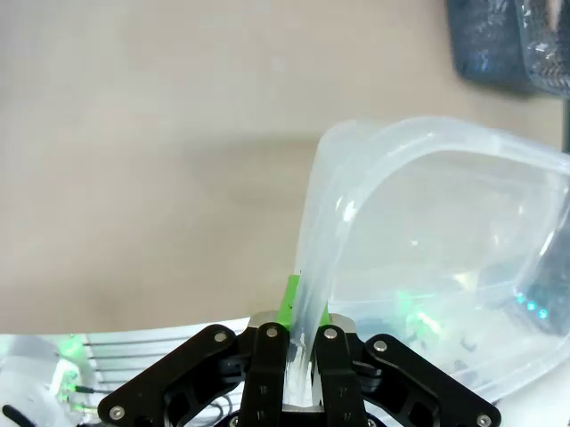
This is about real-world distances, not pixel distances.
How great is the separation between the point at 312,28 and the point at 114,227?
0.288 meters

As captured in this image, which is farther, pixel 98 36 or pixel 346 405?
pixel 98 36

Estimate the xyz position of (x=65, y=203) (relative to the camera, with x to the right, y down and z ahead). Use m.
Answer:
(-0.213, -0.017, 0.276)

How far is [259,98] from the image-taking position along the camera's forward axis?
0.313m

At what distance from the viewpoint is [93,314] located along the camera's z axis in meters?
0.301

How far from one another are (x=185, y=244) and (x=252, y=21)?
0.800ft

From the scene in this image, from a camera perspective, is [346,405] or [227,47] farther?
[227,47]

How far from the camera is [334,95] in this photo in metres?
0.321

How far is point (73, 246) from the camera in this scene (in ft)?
0.935

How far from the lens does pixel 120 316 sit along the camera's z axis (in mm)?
314

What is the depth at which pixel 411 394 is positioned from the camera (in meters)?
0.086

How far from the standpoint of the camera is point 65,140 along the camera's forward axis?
26.7 cm

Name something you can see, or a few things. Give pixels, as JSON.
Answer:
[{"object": "clear bottle", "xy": [545, 49]}, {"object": "dark mesh basket", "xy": [485, 45]}]

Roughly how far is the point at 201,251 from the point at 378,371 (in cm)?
27.1

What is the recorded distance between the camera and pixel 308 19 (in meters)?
0.289

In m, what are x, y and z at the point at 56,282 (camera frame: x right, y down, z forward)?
(-0.233, 0.065, 0.280)

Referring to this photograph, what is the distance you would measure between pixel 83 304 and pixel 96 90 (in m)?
0.224
